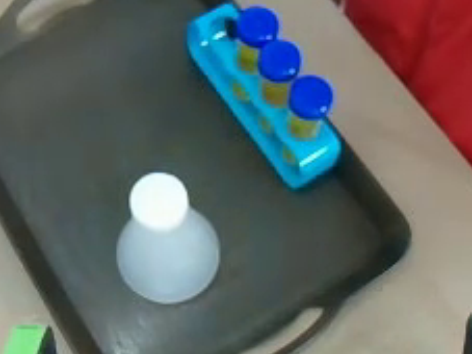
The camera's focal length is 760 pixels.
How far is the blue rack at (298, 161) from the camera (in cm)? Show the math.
Actual size ~ 17.3 cm
Edges: (201, 16), (324, 174)
Apparent size = sqrt((324 - 201)**2 + (174 - 16)**2) = 200 px
Depth = focal length * actual size / apparent size = 760 * 17.3 / 200 = 65.7 cm
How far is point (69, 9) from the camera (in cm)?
72.4
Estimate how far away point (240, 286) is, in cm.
61.2
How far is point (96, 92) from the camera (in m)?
0.684
